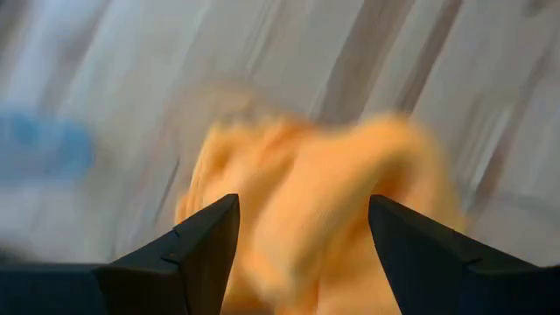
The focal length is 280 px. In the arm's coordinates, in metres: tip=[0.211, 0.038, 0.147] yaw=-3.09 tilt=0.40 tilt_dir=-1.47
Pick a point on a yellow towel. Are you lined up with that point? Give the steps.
Yellow towel: pixel (304, 171)
Spot straight below the gripper: (297, 188)
Error right in the picture: about 0.002 m
Error up in the picture: about 0.015 m
Picture right, in the arm's axes = (cos(yaw), sin(yaw)) = (cos(-3.09), sin(-3.09)) = (-0.999, -0.052)
Picture up, in the arm's axes = (-sin(yaw), cos(yaw)) = (0.052, -0.999)
Move = error right * picture right + error up * picture up = 0.002 * (-0.999, -0.052) + 0.015 * (0.052, -0.999) = (-0.001, -0.015) m
Goal = tip + move = (0.211, 0.038) + (-0.001, -0.015) = (0.210, 0.023) m
Length of the move = sqrt((-0.001)^2 + (-0.015)^2) = 0.015 m
Lined up (within 0.02 m)? 0.015 < 0.02, so yes
